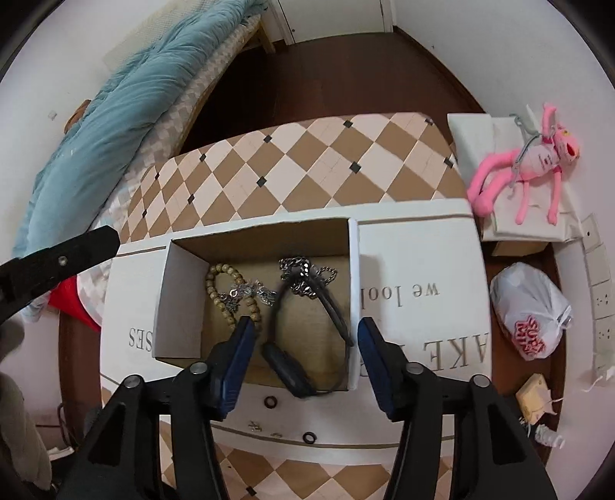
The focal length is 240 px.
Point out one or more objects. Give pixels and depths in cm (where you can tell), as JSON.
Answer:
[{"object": "beads", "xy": [218, 284], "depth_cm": 25.8}, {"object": "box", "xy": [181, 297], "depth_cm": 21.8}, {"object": "black band", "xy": [304, 338]}, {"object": "thin chain", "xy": [251, 290]}]

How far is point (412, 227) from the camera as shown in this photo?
0.22m

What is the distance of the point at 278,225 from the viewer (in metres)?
0.18

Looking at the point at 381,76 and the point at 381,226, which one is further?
the point at 381,76

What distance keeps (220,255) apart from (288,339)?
11.3 cm

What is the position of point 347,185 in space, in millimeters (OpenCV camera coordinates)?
(47, -87, 259)

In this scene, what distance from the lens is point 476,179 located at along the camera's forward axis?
446 mm

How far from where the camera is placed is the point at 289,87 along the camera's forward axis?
109.2 cm

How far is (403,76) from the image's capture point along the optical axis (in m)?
0.93

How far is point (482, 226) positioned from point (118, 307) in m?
0.76

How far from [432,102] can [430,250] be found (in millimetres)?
1086

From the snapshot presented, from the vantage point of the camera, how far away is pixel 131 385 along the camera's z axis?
0.191 ft

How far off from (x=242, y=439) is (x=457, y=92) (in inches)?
58.42

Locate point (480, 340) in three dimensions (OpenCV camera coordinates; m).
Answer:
(0.166, 0.075, 0.171)

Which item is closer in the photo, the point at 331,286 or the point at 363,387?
the point at 363,387

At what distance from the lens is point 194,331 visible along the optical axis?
231 millimetres

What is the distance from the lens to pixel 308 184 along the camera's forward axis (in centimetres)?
27.2

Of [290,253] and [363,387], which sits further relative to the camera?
[290,253]
